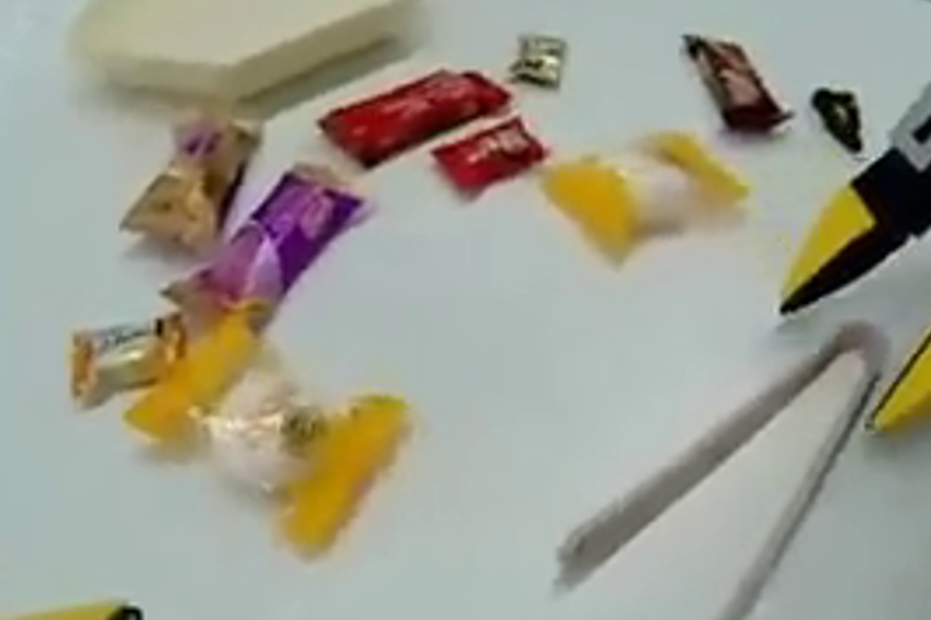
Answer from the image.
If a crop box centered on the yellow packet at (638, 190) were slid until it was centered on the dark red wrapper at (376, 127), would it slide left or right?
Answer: left
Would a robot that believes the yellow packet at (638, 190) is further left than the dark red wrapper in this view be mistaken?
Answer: yes
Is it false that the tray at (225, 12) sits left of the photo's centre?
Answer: no
